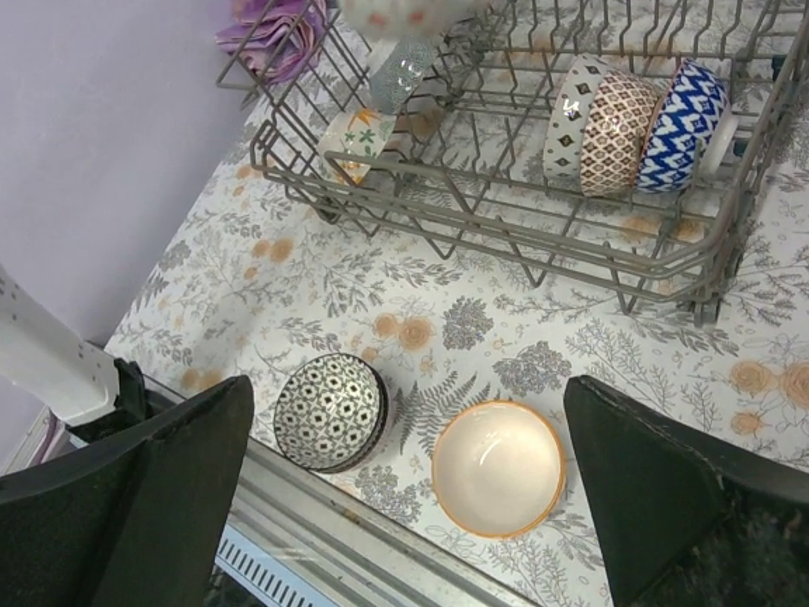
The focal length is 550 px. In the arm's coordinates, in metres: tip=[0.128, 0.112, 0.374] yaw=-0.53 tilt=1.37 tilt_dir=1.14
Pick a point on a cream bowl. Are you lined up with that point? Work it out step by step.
Cream bowl: pixel (497, 464)
Going straight down, the gripper lands at: (605, 522)
Offset right in the image: about -0.081 m
Offset up in the image: about 0.049 m
Image right, in the arm's axes = (cos(yaw), sin(yaw)) = (cos(-0.53), sin(-0.53)) = (0.863, -0.506)
Image up, in the arm's axes = (-sin(yaw), cos(yaw)) = (0.506, 0.863)
Move = offset right * image right + offset up * image up = -0.081 * (0.863, -0.506) + 0.049 * (0.506, 0.863) = (-0.045, 0.083) m
Target = tip + move = (0.128, 0.112) + (-0.045, 0.083) = (0.083, 0.195) m
Length of the move = sqrt((-0.045)^2 + 0.083^2) = 0.094 m
Lined up (within 0.02 m)? 0.094 >= 0.02, so no
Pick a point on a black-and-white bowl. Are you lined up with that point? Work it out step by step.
Black-and-white bowl: pixel (332, 405)
Going straight down, the gripper lands at: (605, 522)
Offset right in the image: about -0.229 m
Offset up in the image: about 0.109 m
Image right, in the arm's axes = (cos(yaw), sin(yaw)) = (cos(-0.53), sin(-0.53)) = (0.863, -0.506)
Image up, in the arm's axes = (-sin(yaw), cos(yaw)) = (0.506, 0.863)
Move = offset right * image right + offset up * image up = -0.229 * (0.863, -0.506) + 0.109 * (0.506, 0.863) = (-0.142, 0.210) m
Target = tip + move = (0.128, 0.112) + (-0.142, 0.210) = (-0.014, 0.322) m
Length of the move = sqrt((-0.142)^2 + 0.210^2) = 0.254 m
Lined up (within 0.02 m)? 0.254 >= 0.02, so no
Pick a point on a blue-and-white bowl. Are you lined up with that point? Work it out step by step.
Blue-and-white bowl: pixel (697, 99)
Going straight down, the gripper lands at: (605, 522)
Offset right in the image: about 0.131 m
Offset up in the image: about 0.289 m
Image right, in the arm's axes = (cos(yaw), sin(yaw)) = (cos(-0.53), sin(-0.53)) = (0.863, -0.506)
Image up, in the arm's axes = (-sin(yaw), cos(yaw)) = (0.506, 0.863)
Move = offset right * image right + offset up * image up = 0.131 * (0.863, -0.506) + 0.289 * (0.506, 0.863) = (0.259, 0.183) m
Target = tip + move = (0.128, 0.112) + (0.259, 0.183) = (0.387, 0.295) m
Length of the move = sqrt(0.259^2 + 0.183^2) = 0.317 m
Lined up (within 0.02 m)? 0.317 >= 0.02, so no
